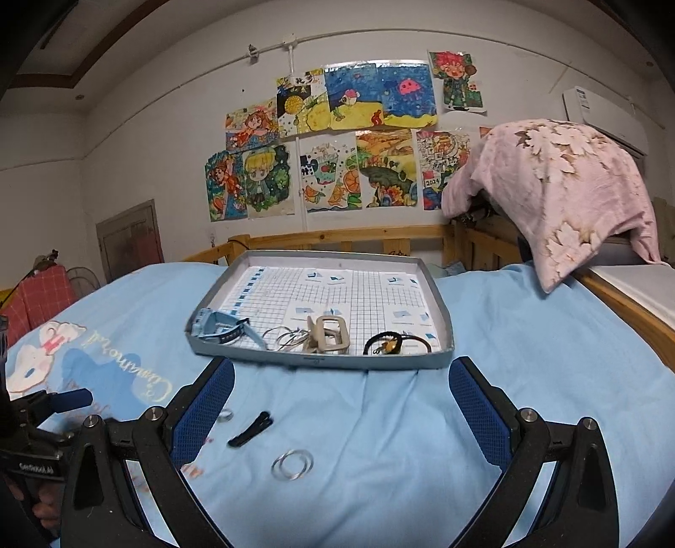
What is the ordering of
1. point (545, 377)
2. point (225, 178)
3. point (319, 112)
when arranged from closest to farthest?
point (545, 377) → point (319, 112) → point (225, 178)

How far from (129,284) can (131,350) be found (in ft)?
0.732

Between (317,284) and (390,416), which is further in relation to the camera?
(317,284)

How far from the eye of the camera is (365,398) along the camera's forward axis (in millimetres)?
256

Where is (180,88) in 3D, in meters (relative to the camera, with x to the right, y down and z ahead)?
(-0.987, -1.216, 1.031)

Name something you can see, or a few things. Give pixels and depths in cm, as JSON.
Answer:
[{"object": "blue watch", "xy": [222, 327], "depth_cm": 33.9}, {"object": "blue bedsheet", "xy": [527, 380], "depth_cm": 19.8}, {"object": "grey tray", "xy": [445, 333], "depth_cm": 32.1}]

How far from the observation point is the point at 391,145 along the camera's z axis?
1031 mm

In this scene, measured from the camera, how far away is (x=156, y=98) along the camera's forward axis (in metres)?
1.059

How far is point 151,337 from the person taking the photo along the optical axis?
314 mm

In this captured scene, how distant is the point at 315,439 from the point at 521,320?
29.8cm

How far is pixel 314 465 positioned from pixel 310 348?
0.152 meters

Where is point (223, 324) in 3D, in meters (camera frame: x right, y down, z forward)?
(-0.166, 0.058, 0.342)

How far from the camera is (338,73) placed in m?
0.940

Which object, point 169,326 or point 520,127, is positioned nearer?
point 169,326

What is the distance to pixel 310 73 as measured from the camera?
954mm

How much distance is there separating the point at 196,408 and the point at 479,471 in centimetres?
19.0

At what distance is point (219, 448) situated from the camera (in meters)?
0.188

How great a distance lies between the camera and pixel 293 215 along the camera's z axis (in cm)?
121.0
